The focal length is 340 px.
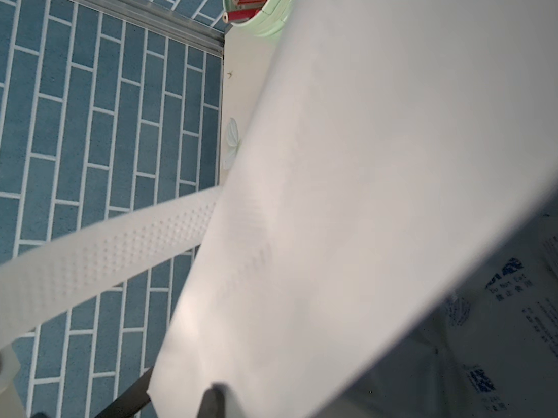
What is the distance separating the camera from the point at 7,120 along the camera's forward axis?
1.471ft

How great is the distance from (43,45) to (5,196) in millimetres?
237

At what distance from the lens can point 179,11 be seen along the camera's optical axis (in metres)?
0.620

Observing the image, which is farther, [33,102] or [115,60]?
[115,60]

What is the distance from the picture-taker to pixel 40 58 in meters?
0.485

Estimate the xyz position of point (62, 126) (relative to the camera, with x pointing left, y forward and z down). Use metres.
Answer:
(0.350, 0.497, -0.124)

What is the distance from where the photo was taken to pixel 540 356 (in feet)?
0.703

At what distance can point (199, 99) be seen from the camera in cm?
67.0

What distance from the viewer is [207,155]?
2.201ft

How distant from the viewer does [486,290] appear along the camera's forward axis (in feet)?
0.775

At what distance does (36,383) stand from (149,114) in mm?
445

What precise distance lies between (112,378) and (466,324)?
50.7 centimetres

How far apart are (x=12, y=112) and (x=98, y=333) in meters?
0.348

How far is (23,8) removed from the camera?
0.474m

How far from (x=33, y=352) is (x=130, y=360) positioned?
0.147 metres

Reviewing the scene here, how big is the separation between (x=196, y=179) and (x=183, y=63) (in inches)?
8.61

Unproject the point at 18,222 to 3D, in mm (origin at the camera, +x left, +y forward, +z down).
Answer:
(387, 446, 19)

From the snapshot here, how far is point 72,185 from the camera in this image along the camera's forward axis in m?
0.499

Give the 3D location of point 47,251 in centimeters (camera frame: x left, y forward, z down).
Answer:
(6.3, 8.4, 1.1)
